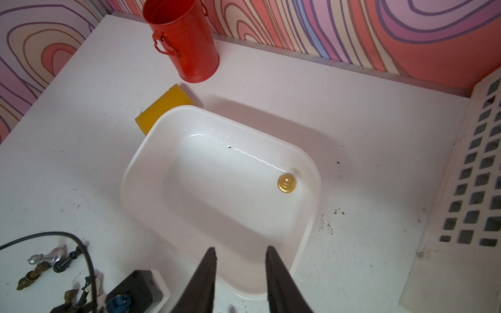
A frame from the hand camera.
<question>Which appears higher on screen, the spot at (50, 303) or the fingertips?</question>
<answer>the fingertips</answer>
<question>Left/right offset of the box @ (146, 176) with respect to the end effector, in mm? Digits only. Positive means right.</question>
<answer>-157</answer>
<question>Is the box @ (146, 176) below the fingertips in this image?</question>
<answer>no</answer>
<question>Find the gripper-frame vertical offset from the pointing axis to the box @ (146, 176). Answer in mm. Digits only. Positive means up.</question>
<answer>-67</answer>
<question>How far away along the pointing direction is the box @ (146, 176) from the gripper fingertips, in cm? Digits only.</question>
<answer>17.7</answer>
